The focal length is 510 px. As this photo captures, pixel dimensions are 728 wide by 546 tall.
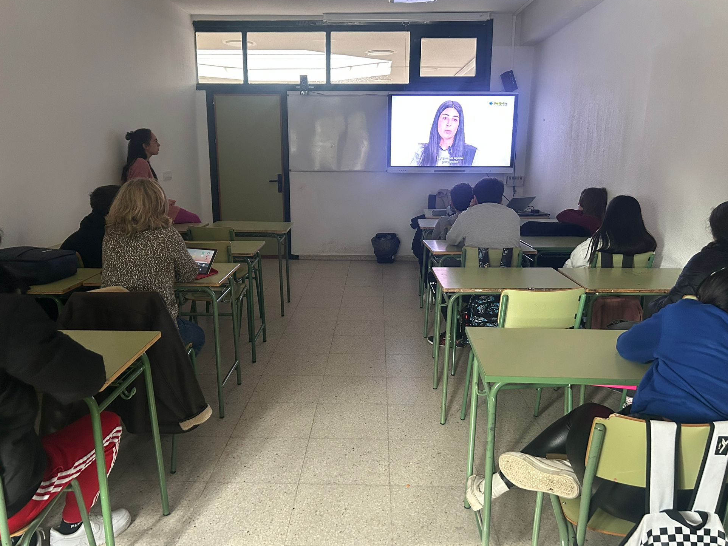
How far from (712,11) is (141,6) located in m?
4.61

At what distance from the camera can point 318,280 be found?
5692mm

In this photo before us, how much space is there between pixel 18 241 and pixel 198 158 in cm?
358

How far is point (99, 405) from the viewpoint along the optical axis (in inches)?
60.5

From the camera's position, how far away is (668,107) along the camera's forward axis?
132 inches

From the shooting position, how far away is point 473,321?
3111 millimetres

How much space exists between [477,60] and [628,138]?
9.54ft

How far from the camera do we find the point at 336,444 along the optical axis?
2450 mm

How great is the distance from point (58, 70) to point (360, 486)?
11.2 feet

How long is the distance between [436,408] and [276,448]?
35.7 inches

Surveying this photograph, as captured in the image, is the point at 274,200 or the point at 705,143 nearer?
the point at 705,143

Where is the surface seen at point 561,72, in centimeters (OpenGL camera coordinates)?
(201, 203, -524)

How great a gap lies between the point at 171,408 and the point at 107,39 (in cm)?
350

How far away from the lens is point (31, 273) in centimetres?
257

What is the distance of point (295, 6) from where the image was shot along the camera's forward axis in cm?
565

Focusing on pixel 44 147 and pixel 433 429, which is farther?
pixel 44 147

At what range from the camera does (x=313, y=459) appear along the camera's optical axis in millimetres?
2333

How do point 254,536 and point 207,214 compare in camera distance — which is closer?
point 254,536

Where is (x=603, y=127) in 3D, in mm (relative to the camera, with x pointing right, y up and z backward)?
(1976, 1201, -4253)

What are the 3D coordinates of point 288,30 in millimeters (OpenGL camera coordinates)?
(-913, 2942, -6234)

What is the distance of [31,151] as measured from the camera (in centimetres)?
330

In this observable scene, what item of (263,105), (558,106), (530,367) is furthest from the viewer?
(263,105)

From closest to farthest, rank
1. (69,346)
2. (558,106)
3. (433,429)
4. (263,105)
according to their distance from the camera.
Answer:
(69,346), (433,429), (558,106), (263,105)
